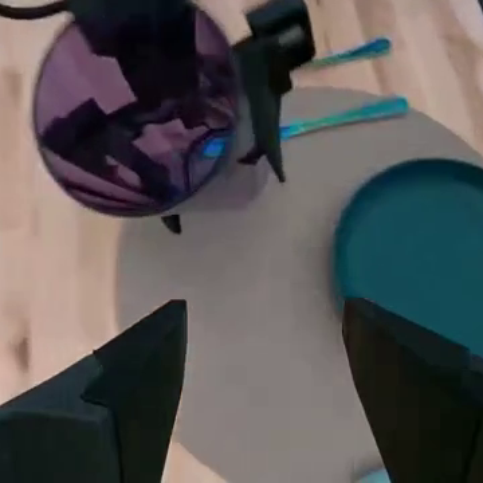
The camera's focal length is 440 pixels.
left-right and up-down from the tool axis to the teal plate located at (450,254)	right 184 mm and down 82 mm
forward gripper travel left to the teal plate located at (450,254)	261 mm
